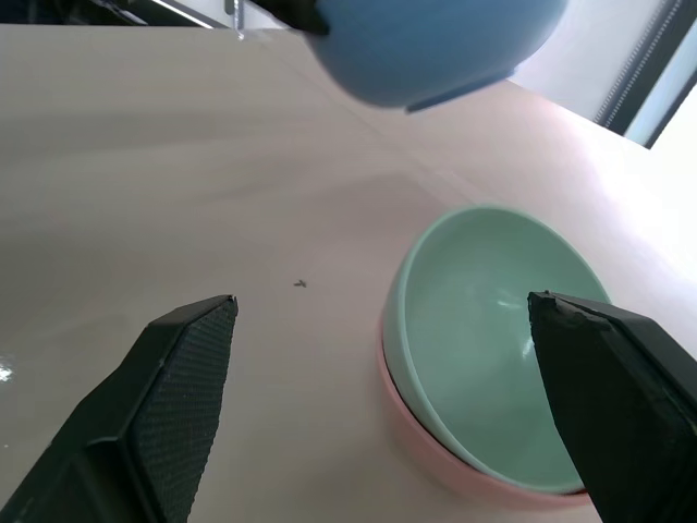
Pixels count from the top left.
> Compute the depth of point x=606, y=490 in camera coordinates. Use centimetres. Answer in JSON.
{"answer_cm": 6.8}
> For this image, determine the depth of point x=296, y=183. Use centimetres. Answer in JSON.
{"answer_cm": 37.4}
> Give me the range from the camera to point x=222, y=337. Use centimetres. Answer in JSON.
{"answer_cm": 9.2}
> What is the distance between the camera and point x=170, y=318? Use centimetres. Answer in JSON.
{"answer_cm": 8.0}
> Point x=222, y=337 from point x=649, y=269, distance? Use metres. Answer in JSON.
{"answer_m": 0.420}
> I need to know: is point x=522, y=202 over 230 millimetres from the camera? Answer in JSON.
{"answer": true}
